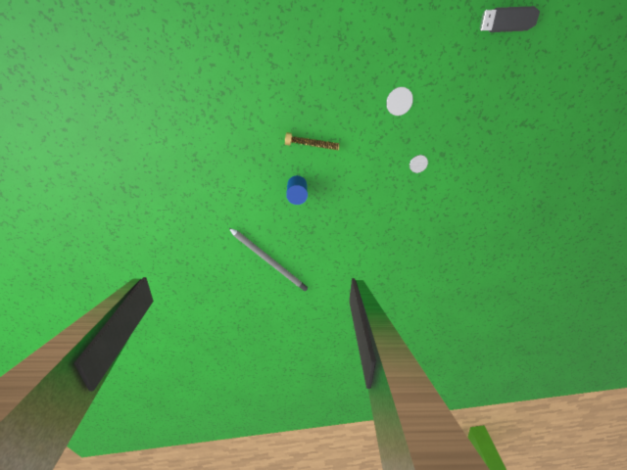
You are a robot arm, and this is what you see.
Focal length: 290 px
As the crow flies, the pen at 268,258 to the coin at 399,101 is 23.1 cm.
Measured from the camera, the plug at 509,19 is 25.0 cm away.
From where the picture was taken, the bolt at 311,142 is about 29.6 cm away.
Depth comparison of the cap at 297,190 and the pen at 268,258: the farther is the pen.
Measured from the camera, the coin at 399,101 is 28.5 cm away.
